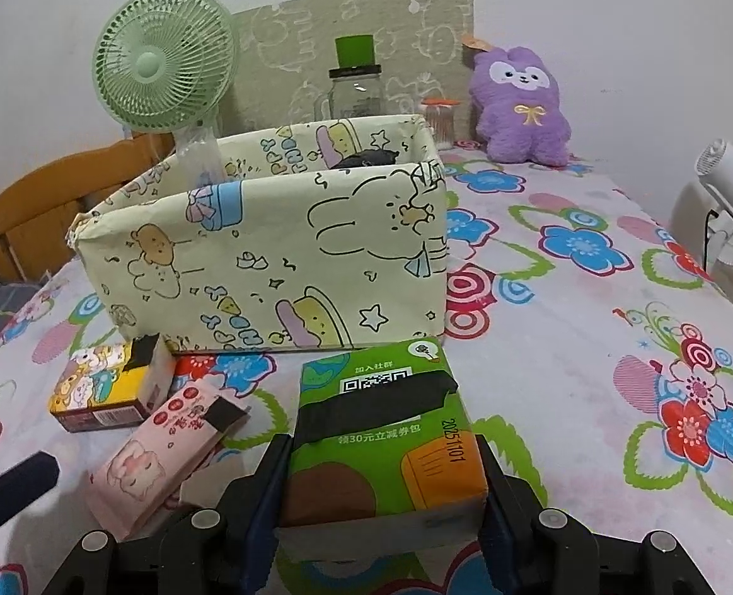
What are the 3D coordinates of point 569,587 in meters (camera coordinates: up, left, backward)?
(-0.049, -0.036, -0.046)

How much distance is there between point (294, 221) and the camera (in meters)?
0.158

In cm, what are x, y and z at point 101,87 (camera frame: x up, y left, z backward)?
(30.9, 36.9, -39.2)

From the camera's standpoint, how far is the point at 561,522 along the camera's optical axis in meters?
0.064

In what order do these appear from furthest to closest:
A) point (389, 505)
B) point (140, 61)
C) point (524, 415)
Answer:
point (140, 61) → point (524, 415) → point (389, 505)

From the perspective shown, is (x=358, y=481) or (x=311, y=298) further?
(x=311, y=298)

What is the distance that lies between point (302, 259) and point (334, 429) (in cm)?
8.7

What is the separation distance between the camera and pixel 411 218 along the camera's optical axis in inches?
6.08

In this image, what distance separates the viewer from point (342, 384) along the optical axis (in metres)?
0.122

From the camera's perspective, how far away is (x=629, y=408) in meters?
0.149

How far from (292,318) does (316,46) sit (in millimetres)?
566

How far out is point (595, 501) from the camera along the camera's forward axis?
116mm

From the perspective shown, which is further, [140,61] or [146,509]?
[140,61]

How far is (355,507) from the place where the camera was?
0.263 ft

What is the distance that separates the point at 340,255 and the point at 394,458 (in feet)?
0.320

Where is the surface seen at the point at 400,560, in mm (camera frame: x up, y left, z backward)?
(-90, -11, -111)

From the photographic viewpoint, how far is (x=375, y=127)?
0.881 feet

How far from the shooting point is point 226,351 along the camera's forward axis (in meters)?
0.209

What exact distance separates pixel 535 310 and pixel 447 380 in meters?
0.131

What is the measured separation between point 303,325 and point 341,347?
2.3 centimetres

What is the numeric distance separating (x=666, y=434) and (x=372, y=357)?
0.471 feet

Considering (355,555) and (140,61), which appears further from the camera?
(140,61)

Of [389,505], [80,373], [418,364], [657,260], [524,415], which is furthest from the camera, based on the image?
[657,260]
